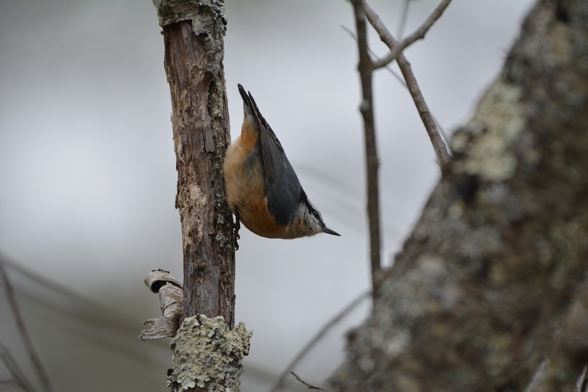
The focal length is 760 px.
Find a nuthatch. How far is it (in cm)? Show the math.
Location: (266, 182)
Opposite edges: (238, 85), (291, 237)
Size in pixels = √((291 − 238)² + (237 − 85)²) = 161 px
Real size ≈ 9.7 cm
Depth = focal length × real size ÷ size in pixels = 760 × 9.7 ÷ 161 = 45.8 cm
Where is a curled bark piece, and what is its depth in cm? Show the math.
Location: (167, 306)
Opposite edges: (161, 338), (166, 271)
Size in pixels = √((166 − 161)² + (338 − 271)²) = 67 px
Real size ≈ 3.1 cm
Depth = focal length × real size ÷ size in pixels = 760 × 3.1 ÷ 67 = 35.2 cm
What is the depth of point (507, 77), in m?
0.223
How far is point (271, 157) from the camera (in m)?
0.464
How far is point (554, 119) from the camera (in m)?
0.217
